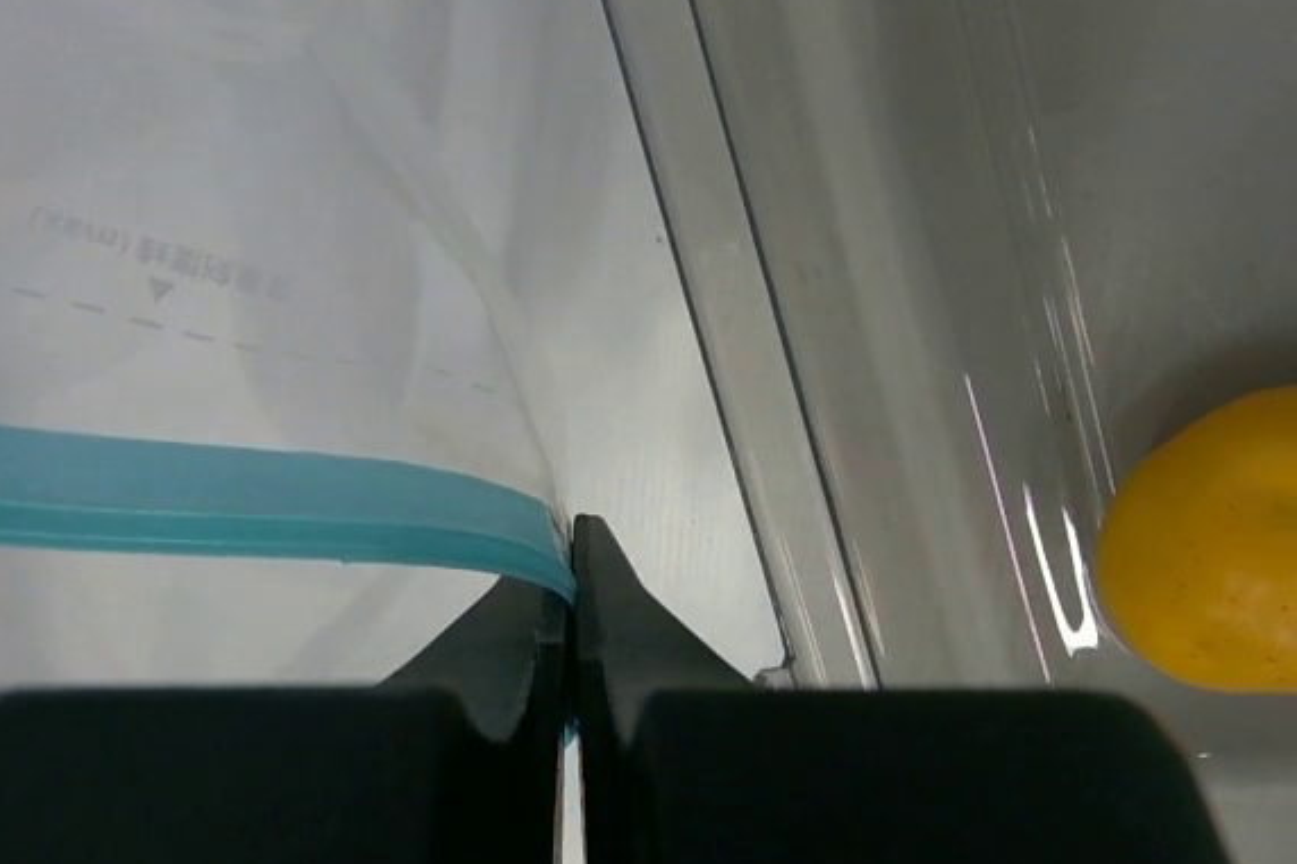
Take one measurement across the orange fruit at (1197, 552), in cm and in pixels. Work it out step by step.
True size ≈ 5.8 cm
Endpoints: (1197, 422), (1197, 683)
Apparent size = 683 - 422 = 261 px
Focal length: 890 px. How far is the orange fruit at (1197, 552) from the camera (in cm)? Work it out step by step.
Distance = focal length * true size / apparent size = 890 * 5.8 / 261 = 19.8 cm
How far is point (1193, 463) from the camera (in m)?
0.190
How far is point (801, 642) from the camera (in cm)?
18.6
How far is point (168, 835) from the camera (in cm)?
3.0
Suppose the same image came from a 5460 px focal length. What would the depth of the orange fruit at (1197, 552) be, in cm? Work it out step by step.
Distance = focal length * true size / apparent size = 5460 * 5.8 / 261 = 121.3 cm
